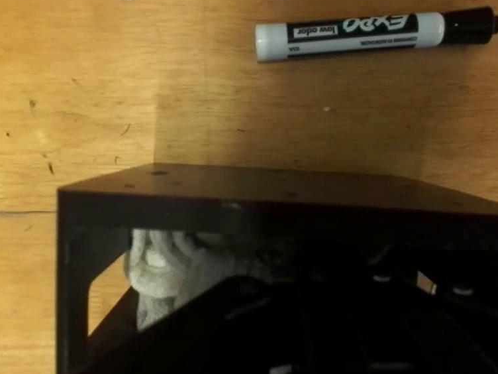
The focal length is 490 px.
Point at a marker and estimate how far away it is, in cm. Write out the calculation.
Position in the image: (423, 29)
Endpoints: (377, 17), (379, 49)
Apparent size = √((379 − 377)² + (49 − 17)²) = 32 px
Actual size ≈ 1.5 cm
Depth = focal length × actual size / apparent size = 490 × 1.5 / 32 = 23.0 cm
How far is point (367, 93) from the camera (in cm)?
25.5
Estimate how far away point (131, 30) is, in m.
0.259
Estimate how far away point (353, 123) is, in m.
0.257
